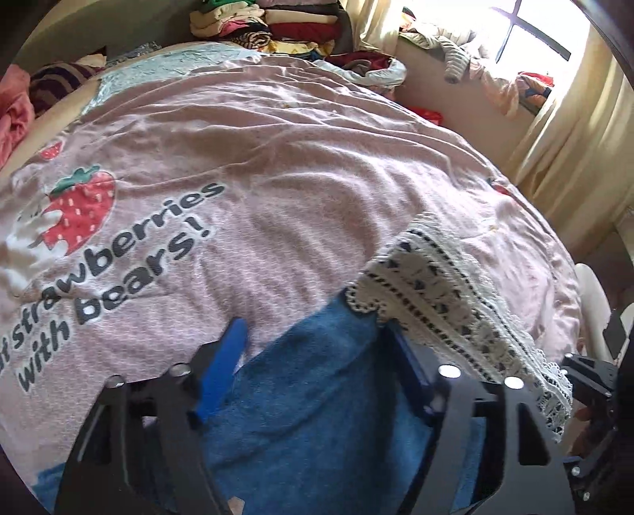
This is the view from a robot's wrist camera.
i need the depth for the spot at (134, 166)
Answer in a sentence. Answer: Looking through the camera, the spot at (134, 166) is about 160 millimeters away.
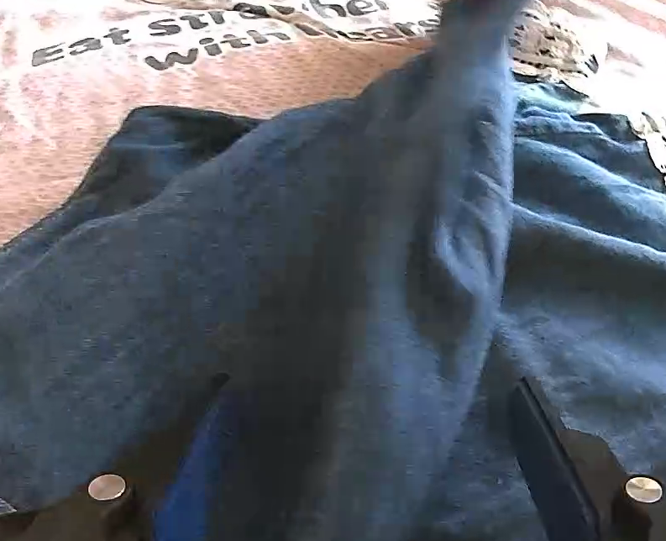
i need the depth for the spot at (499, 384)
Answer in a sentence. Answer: Looking through the camera, the spot at (499, 384) is about 127 millimeters away.
